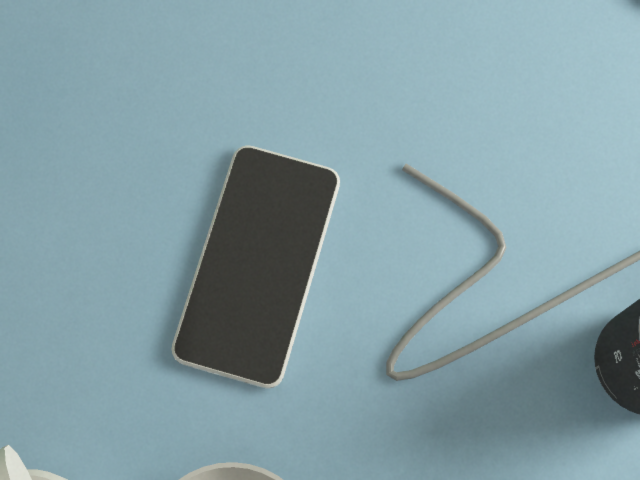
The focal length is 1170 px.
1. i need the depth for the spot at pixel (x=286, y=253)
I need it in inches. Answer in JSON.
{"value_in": 31.4}
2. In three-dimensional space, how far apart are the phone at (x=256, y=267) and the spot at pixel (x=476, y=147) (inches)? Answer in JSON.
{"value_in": 7.1}
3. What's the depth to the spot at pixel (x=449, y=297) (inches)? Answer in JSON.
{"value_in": 31.4}
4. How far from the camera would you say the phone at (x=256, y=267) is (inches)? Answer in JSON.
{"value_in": 31.3}
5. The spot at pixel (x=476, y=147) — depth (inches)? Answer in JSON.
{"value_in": 32.8}
